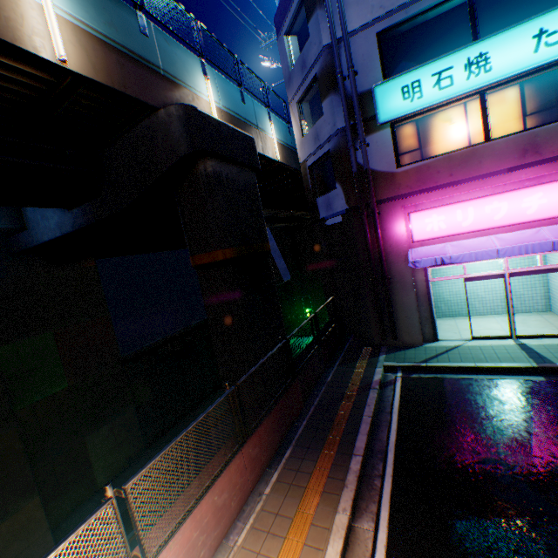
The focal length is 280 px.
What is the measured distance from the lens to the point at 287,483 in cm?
577

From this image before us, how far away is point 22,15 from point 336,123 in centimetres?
899

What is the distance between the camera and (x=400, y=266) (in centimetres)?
1067

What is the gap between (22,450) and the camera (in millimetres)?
11008

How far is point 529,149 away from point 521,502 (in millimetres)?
9309

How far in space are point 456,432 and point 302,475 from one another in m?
3.74

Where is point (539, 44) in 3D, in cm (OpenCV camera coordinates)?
(742, -667, 795)

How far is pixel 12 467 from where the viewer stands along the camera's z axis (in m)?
10.7

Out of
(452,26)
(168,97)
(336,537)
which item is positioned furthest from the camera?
(452,26)

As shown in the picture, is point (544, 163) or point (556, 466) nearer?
point (556, 466)

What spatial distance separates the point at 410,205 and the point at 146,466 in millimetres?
10798

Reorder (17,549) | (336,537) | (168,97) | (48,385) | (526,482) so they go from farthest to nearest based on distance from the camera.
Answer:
(48,385)
(17,549)
(168,97)
(526,482)
(336,537)

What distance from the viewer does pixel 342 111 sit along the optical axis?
34.7 feet

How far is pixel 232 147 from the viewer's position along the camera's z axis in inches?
374

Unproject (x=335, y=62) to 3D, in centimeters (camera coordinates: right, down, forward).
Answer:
(203, -781, 1005)

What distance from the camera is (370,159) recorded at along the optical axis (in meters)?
10.5

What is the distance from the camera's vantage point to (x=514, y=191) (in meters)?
8.89

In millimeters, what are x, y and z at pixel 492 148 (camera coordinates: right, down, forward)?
(6787, -4150, 8883)

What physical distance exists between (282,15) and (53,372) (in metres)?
20.4

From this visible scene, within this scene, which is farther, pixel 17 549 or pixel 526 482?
pixel 17 549

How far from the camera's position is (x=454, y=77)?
8891 millimetres

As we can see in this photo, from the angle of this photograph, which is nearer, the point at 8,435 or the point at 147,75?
the point at 147,75

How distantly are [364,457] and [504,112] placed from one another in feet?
36.8
